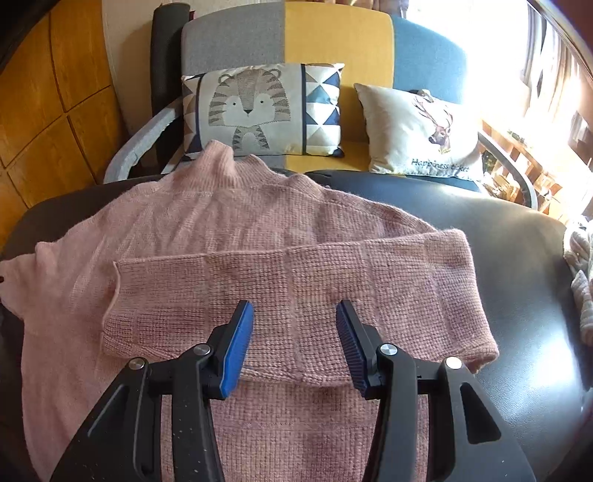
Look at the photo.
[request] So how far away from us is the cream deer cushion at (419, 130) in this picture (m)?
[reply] 0.546
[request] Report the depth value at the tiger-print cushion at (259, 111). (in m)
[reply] 0.566
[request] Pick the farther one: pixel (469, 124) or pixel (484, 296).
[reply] pixel (469, 124)
